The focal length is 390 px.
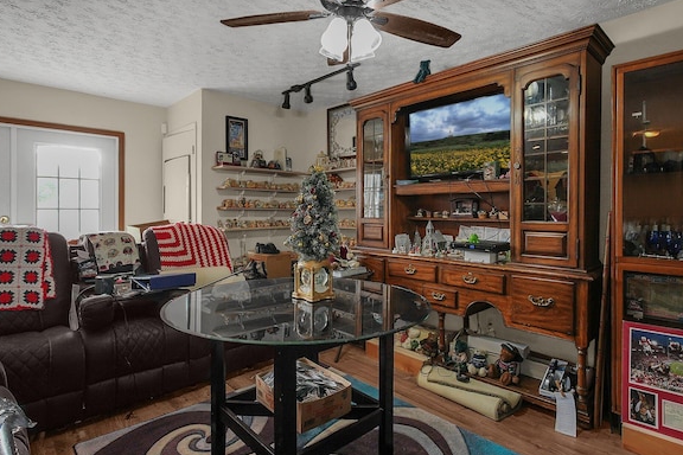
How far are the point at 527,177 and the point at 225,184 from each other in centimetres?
294

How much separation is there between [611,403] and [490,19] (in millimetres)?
2353

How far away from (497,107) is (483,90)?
206 mm

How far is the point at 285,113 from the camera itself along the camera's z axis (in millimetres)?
4663

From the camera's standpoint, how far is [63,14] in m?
2.44

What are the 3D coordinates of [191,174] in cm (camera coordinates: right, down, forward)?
(-160, -57, 416)

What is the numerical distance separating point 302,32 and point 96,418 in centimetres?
270

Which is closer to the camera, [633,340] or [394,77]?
[633,340]

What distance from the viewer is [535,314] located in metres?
2.32

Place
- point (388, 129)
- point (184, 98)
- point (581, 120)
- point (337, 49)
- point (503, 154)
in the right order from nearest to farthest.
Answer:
point (337, 49) < point (581, 120) < point (503, 154) < point (388, 129) < point (184, 98)

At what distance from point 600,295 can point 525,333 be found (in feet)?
2.34

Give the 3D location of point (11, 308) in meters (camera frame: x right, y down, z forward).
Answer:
(-1.88, 0.46, 2.22)

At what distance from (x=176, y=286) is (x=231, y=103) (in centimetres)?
241

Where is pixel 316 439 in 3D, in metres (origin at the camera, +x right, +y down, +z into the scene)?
(-0.13, 1.10, 2.04)

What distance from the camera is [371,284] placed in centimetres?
219

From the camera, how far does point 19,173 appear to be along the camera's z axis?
3.82 m

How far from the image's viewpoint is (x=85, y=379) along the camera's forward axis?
2127 mm

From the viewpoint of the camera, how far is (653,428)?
1926mm

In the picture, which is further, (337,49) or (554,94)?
(554,94)

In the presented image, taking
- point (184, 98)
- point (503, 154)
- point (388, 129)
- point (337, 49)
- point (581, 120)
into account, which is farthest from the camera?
point (184, 98)

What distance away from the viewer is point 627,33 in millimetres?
2406

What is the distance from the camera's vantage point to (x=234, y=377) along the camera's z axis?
2.80 metres

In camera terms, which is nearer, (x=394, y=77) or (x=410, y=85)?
(x=410, y=85)
